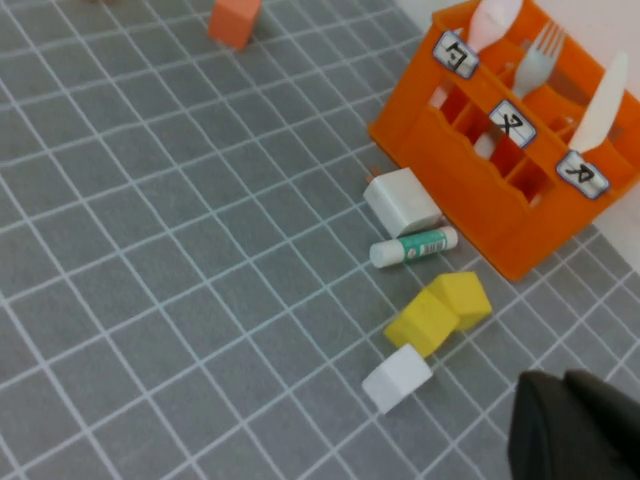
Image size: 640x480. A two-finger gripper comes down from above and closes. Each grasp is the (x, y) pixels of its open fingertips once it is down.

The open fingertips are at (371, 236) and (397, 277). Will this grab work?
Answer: Yes

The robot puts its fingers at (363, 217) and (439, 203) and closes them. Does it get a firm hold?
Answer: No

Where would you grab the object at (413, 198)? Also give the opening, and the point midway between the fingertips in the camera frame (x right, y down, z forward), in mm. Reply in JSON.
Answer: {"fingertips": [[368, 180], [417, 266]], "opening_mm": 89, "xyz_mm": [63, -27, 512]}

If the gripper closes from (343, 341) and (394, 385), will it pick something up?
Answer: No

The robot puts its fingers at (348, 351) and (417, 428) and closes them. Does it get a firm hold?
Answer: Yes

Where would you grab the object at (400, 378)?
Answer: [[366, 355], [412, 411]]

